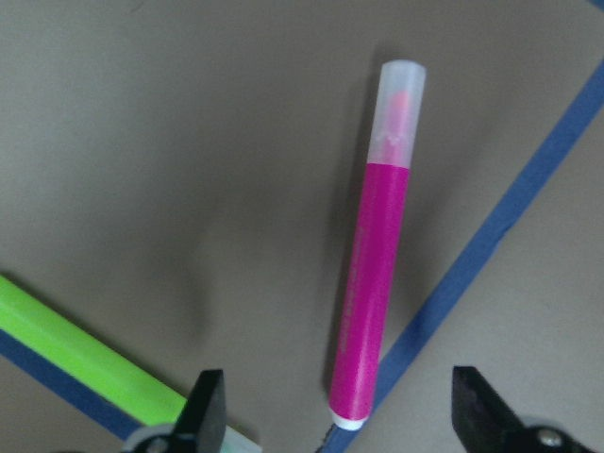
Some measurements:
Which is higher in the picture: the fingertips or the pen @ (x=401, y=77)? The pen @ (x=401, y=77)
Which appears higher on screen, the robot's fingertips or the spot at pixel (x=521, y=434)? The robot's fingertips
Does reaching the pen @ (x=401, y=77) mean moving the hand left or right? Right
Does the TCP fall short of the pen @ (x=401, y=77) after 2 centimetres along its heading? No
